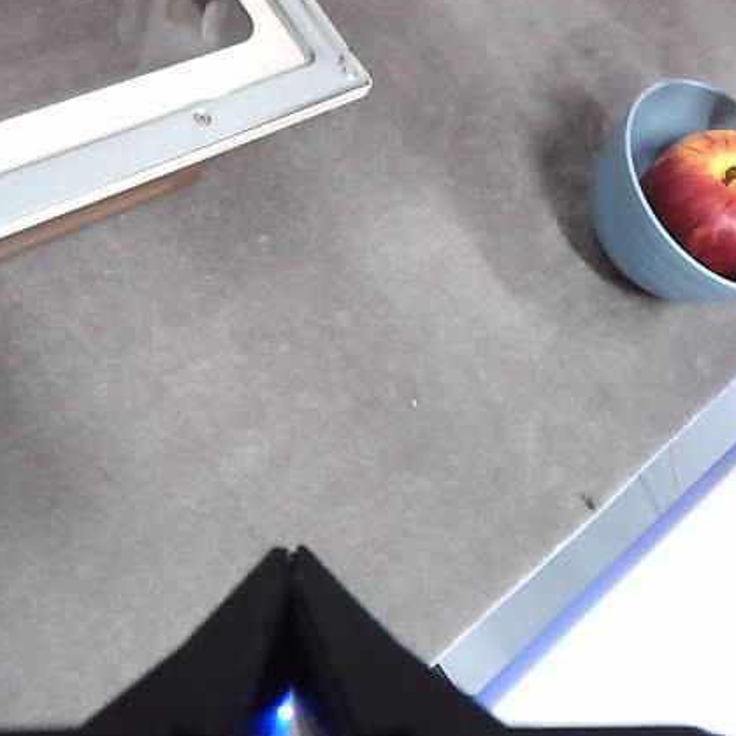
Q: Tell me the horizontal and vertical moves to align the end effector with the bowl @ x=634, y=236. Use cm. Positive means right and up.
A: (17.1, 1.4)
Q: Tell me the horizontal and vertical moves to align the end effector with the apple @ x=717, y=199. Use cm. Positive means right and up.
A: (21.0, 3.1)
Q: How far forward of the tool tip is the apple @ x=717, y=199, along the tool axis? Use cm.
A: 30.3
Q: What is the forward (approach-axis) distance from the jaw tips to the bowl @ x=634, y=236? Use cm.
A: 29.9
